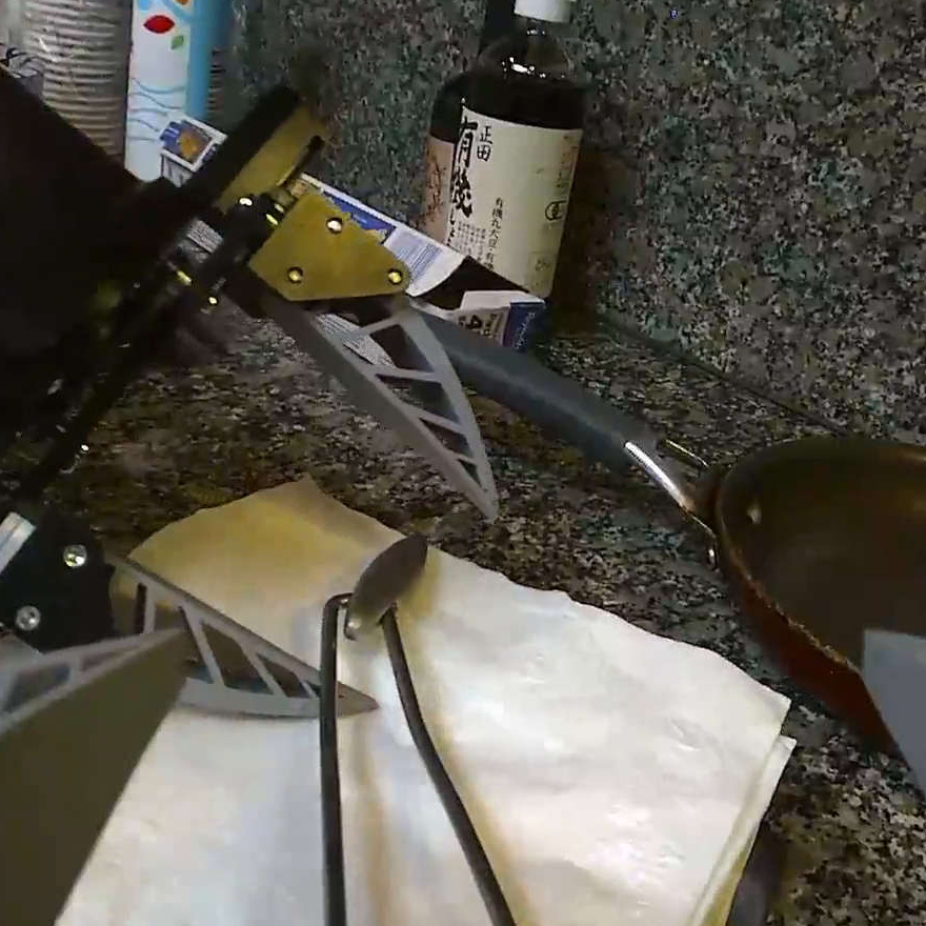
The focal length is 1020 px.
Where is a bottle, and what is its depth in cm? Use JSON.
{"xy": [520, 101], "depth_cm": 54.7}
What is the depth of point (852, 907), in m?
0.265
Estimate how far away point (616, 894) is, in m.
0.195
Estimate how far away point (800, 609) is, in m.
0.379
